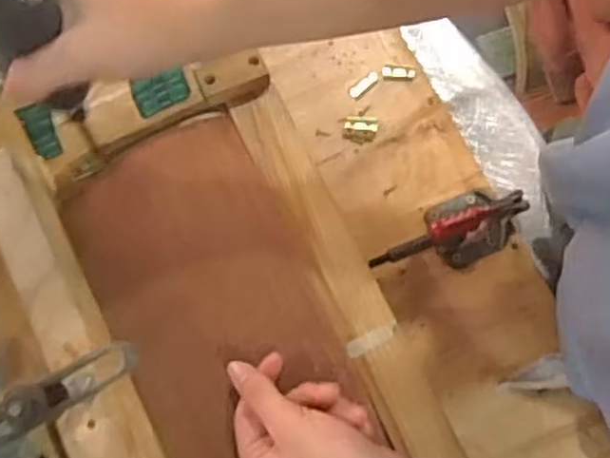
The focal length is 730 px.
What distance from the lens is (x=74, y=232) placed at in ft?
1.874

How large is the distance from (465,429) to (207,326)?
0.225 m

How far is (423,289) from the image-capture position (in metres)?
0.625

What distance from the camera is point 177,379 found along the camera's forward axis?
0.573 metres

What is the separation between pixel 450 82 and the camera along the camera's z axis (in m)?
0.691

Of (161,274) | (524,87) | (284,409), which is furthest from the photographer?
(524,87)

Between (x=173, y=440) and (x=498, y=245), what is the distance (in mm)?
309

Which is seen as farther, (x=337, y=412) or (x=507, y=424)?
(x=507, y=424)

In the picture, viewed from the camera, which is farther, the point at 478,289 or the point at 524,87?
the point at 524,87

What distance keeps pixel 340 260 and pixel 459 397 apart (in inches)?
5.74

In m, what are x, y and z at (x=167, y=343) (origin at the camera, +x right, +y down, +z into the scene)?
(-0.106, 0.087, 0.576)

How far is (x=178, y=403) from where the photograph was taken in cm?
56.8

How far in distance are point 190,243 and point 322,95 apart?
0.200m

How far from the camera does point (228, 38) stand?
1.416 ft

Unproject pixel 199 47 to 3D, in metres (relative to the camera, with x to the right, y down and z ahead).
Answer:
(-0.063, -0.108, 0.430)

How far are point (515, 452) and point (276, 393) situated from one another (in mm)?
215

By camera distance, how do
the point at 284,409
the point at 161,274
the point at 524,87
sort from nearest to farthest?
the point at 284,409 → the point at 161,274 → the point at 524,87

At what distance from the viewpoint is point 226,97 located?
2.017 feet

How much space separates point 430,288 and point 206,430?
0.706 ft

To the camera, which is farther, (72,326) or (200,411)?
(200,411)

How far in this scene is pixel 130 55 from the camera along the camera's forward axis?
0.420 meters

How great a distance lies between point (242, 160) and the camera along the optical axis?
1.940 ft

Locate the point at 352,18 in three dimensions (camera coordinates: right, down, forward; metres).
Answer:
(0.028, -0.125, 0.427)
